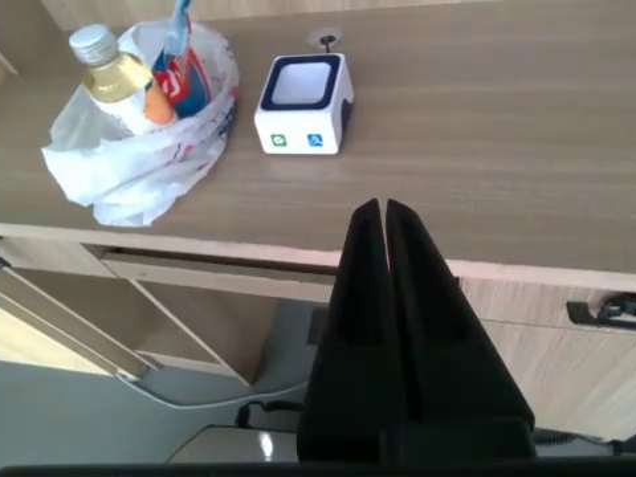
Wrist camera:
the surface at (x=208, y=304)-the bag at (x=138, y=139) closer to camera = bag at (x=138, y=139)
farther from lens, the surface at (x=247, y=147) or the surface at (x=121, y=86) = surface at (x=247, y=147)
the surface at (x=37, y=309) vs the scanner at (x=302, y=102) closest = scanner at (x=302, y=102)
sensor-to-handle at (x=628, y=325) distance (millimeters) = 426
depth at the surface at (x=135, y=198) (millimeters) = 480
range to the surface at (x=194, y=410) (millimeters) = 1084
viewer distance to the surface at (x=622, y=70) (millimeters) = 514
